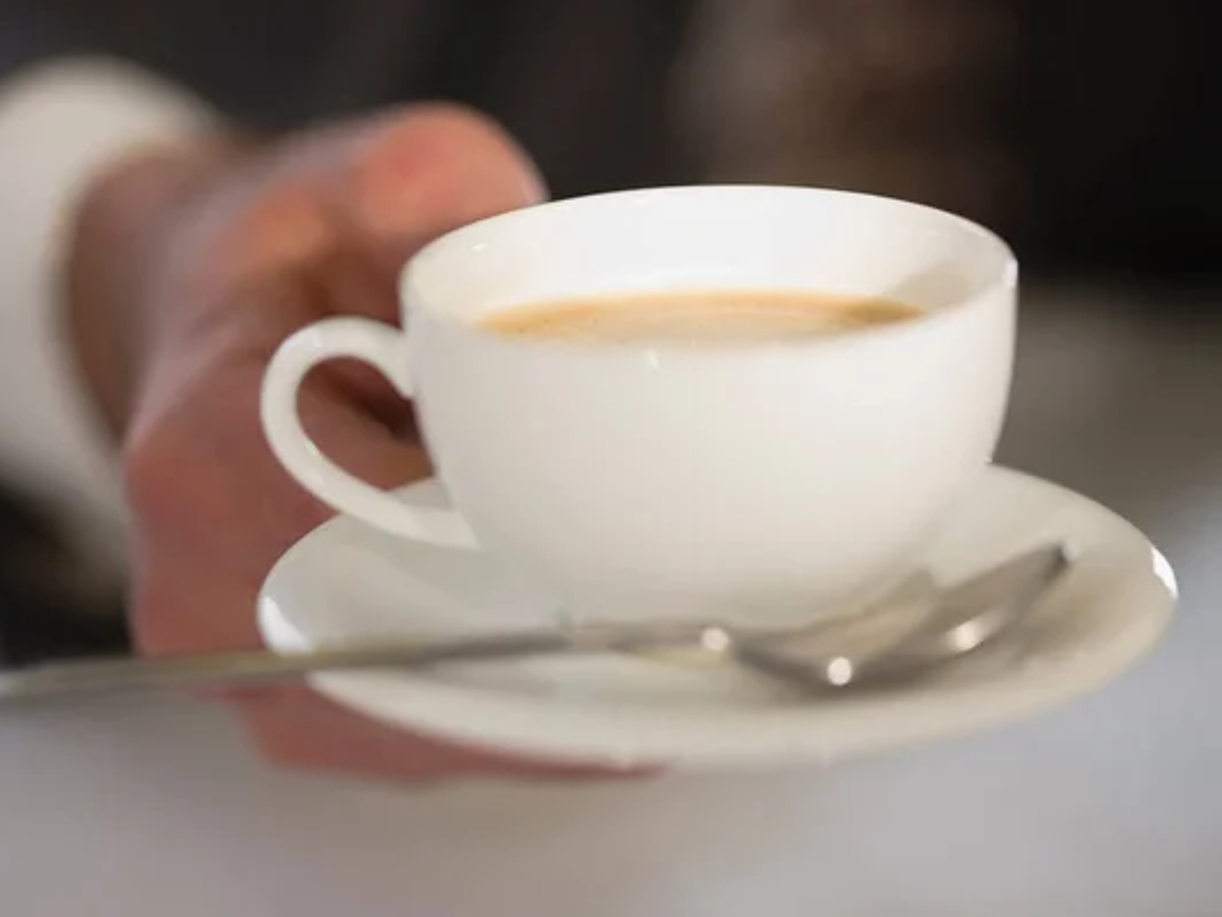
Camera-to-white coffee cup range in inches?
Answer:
13.5
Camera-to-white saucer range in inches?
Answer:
13.7
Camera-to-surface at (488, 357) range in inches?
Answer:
13.9
